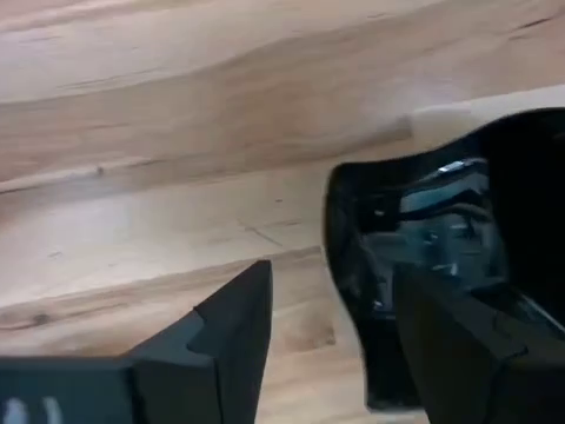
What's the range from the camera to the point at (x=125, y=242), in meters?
0.144 meters.
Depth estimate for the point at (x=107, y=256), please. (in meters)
0.145 meters.
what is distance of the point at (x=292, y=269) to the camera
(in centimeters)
15.1 centimeters.
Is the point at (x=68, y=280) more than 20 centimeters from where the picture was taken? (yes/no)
No.
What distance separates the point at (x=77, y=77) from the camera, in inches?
5.1 inches.
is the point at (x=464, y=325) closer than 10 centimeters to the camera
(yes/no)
Yes.
